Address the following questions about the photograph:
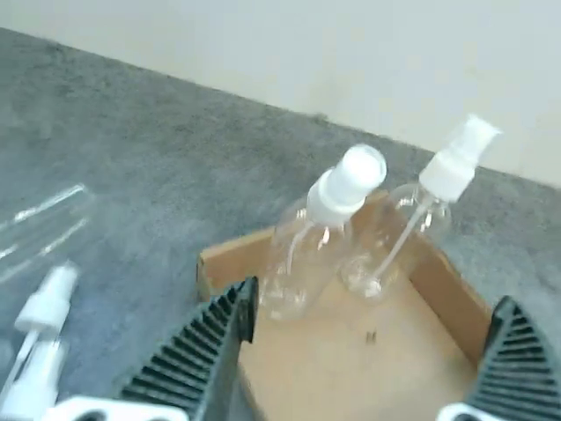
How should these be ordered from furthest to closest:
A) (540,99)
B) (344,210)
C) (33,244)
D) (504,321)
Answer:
(540,99), (33,244), (344,210), (504,321)

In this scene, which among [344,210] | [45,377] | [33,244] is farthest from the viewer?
[33,244]

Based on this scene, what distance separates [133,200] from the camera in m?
0.30

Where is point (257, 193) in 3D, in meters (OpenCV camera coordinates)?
(-0.019, -0.014, 0.330)

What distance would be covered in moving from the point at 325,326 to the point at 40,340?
17.0cm

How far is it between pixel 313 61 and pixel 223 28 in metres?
0.09

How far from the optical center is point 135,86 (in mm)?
380

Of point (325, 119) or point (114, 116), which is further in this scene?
point (325, 119)

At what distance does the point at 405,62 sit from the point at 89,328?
318 mm

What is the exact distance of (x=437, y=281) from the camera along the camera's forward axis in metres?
0.28

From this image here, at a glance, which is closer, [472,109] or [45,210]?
[45,210]

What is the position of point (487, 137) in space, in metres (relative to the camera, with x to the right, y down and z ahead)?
(0.098, -0.035, 0.187)

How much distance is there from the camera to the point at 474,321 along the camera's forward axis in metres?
0.26

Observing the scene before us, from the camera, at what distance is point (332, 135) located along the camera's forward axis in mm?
395

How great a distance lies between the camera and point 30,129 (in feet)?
1.06

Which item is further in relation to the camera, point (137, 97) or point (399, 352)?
point (137, 97)

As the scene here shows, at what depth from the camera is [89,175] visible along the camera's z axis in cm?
30.8

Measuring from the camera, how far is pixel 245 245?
0.25 metres

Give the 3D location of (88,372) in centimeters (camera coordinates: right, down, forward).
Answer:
(-10.8, 9.1, 22.7)

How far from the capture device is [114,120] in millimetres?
348

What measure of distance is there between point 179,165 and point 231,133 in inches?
2.42

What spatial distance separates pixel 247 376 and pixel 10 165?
0.24 metres
